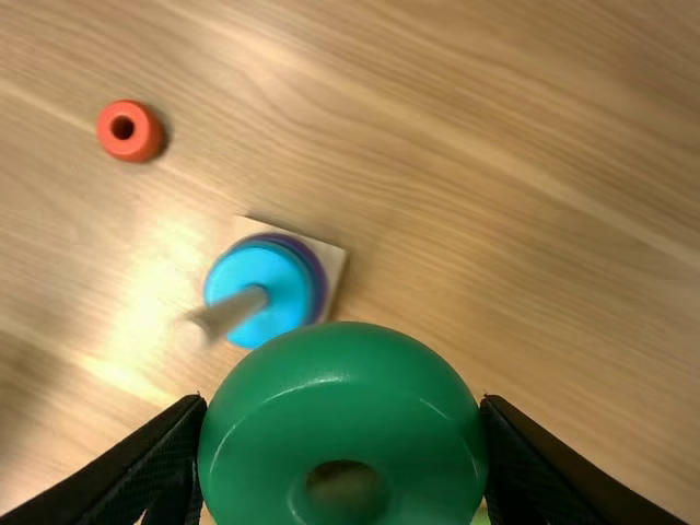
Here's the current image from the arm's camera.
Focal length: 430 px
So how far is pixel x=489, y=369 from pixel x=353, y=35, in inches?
roughly 10.7 in
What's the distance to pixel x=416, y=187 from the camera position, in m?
Around 0.317 m.
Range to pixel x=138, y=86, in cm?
Roughly 31.2 cm.
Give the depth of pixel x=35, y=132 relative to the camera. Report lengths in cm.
The depth is 31.5 cm.
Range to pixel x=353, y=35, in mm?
The camera is 310 mm from pixel x=353, y=35.
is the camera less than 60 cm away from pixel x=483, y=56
yes
